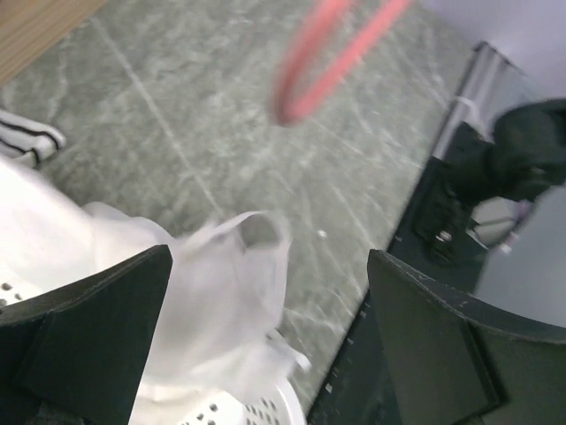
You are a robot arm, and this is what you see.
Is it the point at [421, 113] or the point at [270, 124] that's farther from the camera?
the point at [421, 113]
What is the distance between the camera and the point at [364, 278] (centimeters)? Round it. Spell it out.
thirty-seven centimetres
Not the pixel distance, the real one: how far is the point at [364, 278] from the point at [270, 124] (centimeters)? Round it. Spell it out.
twenty centimetres
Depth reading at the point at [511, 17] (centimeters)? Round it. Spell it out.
fifty-three centimetres
